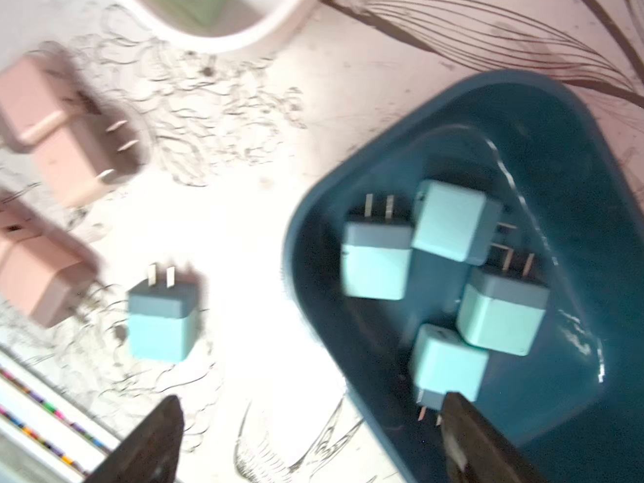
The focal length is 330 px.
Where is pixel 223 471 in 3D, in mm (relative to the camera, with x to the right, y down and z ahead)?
(-80, 173, 271)

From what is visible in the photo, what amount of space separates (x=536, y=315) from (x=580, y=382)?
0.08 meters

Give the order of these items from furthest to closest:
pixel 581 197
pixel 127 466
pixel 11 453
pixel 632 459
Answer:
1. pixel 11 453
2. pixel 632 459
3. pixel 581 197
4. pixel 127 466

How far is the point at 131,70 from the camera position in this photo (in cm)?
20.9

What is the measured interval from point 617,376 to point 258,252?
0.870ft

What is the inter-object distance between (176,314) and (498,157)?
0.759 ft

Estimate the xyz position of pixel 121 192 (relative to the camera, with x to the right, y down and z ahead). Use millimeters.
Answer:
(-141, -32, 226)

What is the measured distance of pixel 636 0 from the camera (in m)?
0.20

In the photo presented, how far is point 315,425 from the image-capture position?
0.26 metres

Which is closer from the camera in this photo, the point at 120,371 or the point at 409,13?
the point at 409,13

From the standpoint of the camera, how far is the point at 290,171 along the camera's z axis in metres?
0.22

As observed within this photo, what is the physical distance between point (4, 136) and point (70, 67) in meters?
0.06

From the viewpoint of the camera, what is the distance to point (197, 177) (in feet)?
0.73

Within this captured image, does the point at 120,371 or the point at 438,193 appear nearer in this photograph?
the point at 438,193

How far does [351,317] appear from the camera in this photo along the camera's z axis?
23.4 centimetres

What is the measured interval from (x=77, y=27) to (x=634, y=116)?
1.189 ft

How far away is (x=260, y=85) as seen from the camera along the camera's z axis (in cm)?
21.0

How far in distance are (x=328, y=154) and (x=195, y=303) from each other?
0.440 feet

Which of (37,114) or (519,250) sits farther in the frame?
(519,250)

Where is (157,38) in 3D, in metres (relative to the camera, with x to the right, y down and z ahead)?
(-0.107, -0.122, 0.205)

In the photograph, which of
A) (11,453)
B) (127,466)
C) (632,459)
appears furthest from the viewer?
(11,453)

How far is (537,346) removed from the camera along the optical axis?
243 mm

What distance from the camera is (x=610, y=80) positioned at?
0.682 ft
